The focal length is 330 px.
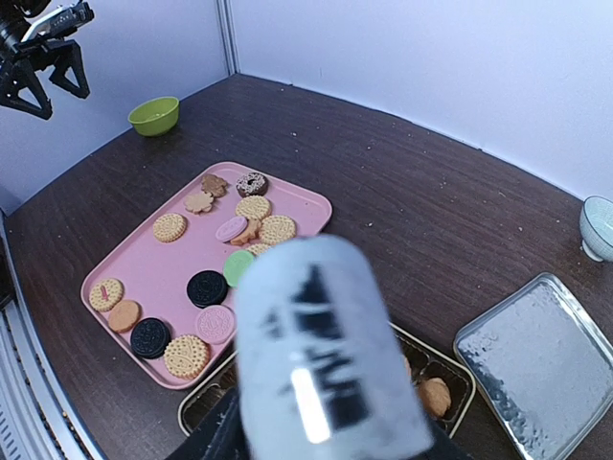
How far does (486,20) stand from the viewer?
0.404m

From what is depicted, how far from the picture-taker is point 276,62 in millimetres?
752

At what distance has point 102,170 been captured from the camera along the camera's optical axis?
540 mm

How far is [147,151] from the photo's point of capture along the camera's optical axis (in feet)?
1.874

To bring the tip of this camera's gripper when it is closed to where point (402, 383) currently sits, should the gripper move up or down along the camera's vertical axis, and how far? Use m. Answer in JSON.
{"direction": "up", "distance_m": 0.017}

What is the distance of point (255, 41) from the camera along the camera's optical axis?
748 millimetres

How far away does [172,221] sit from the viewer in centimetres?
41.7

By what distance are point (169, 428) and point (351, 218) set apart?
1.084 ft

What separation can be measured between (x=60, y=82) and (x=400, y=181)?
0.534 meters

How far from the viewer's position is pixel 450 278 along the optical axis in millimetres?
356

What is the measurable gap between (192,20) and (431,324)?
851mm

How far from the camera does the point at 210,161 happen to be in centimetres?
53.2

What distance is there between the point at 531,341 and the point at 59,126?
90.8 centimetres

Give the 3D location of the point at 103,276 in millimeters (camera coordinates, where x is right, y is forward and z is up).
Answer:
(-275, 368, -65)

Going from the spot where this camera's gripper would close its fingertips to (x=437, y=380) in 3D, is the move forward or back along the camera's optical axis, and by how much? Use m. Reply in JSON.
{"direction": "forward", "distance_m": 0.148}

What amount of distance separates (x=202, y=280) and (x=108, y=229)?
0.688 feet

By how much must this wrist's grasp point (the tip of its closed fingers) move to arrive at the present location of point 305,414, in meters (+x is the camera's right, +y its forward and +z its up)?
(-0.003, -0.032, 0.016)

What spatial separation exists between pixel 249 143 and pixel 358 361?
1.781 ft

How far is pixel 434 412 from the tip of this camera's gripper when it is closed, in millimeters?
192

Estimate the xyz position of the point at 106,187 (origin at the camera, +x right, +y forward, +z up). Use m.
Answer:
(-0.367, 0.501, 0.072)

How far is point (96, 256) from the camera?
0.396 m

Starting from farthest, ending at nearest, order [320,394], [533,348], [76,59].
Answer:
[76,59] → [533,348] → [320,394]

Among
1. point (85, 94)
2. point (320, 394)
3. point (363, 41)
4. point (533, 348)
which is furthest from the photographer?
point (363, 41)

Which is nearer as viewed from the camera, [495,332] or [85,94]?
[495,332]

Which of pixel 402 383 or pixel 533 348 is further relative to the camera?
pixel 533 348

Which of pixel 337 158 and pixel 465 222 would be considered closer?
pixel 465 222

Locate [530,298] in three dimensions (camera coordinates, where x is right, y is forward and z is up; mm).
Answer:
(264, 325, -85)
